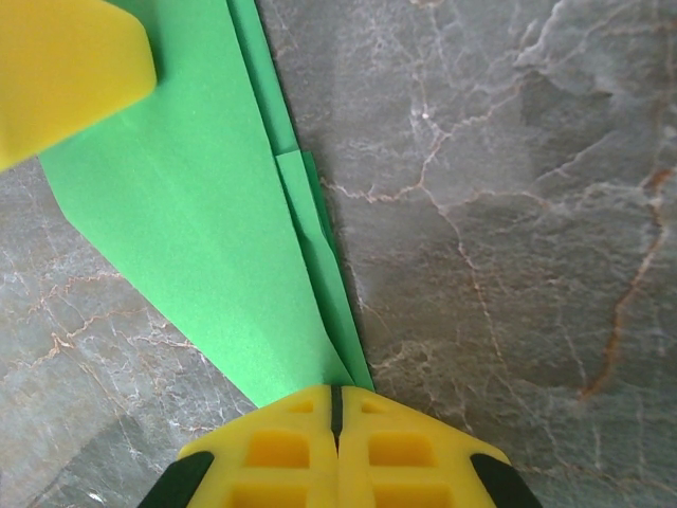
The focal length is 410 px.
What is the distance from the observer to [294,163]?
0.256 ft

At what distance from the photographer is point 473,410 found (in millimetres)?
77

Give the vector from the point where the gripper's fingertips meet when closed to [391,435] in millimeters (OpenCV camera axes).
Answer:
(8, -4, -23)

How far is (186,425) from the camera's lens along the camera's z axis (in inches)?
5.18

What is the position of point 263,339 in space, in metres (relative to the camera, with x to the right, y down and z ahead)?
(-0.018, 0.020, 0.095)

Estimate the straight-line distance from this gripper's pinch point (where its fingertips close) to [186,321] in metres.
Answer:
0.049

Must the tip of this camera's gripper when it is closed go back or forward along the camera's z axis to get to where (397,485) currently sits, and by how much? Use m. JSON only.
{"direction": "back", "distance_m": 0.036}

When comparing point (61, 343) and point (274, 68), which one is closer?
point (274, 68)

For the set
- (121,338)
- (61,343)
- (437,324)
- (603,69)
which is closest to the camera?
(603,69)

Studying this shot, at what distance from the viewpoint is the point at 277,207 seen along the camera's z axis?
8.1cm

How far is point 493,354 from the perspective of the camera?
0.072 meters

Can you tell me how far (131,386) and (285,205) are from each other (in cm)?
10.4

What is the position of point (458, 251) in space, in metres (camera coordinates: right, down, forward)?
(0.019, 0.000, 0.070)

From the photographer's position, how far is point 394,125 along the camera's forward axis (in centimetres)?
6.9

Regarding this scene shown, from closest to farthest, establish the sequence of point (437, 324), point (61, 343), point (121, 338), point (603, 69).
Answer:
point (603, 69) → point (437, 324) → point (121, 338) → point (61, 343)

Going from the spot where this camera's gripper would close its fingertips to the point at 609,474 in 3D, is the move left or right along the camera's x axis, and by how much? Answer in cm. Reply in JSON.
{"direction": "right", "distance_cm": 4.4}

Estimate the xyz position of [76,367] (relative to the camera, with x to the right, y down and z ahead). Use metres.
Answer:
(-0.104, 0.046, 0.160)

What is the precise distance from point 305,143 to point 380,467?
0.185 feet

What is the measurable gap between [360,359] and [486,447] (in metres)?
0.029

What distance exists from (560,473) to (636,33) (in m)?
0.070

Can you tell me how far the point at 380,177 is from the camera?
0.073m

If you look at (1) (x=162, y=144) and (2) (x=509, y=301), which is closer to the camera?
(2) (x=509, y=301)

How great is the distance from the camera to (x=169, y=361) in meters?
0.125

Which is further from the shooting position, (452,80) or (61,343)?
(61,343)

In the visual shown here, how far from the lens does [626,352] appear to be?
6.1 cm
